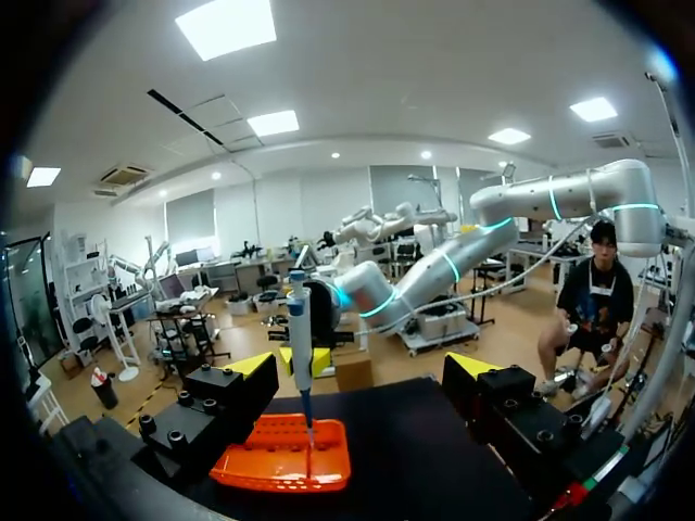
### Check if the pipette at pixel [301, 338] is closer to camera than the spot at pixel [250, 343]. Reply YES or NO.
YES

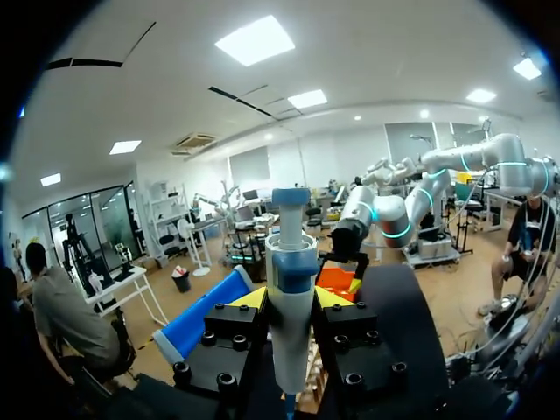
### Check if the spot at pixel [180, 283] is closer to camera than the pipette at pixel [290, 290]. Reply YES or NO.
NO

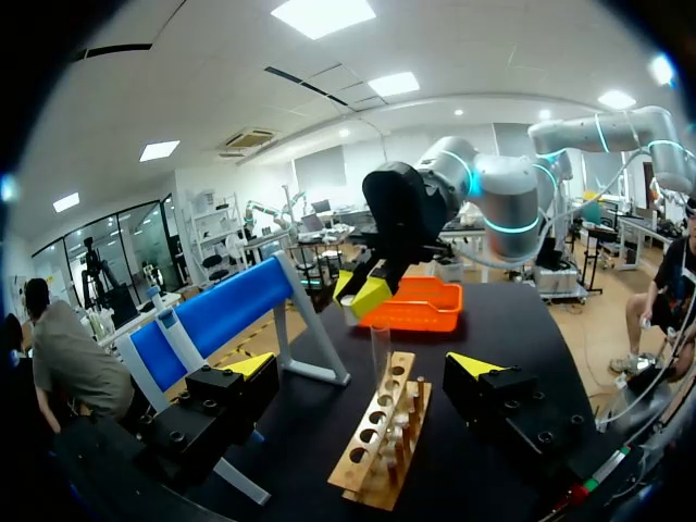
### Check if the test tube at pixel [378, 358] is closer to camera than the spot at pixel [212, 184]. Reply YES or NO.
YES

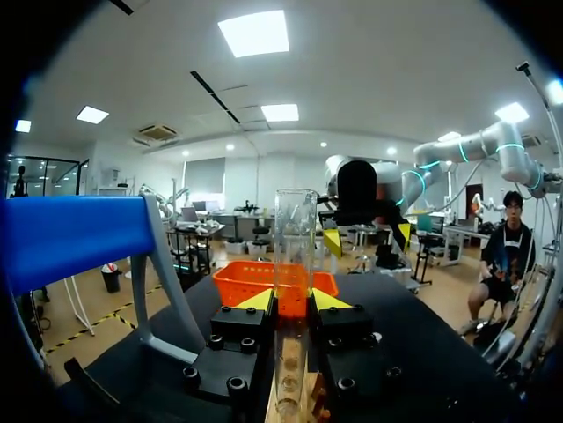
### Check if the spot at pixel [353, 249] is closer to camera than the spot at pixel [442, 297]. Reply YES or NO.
NO

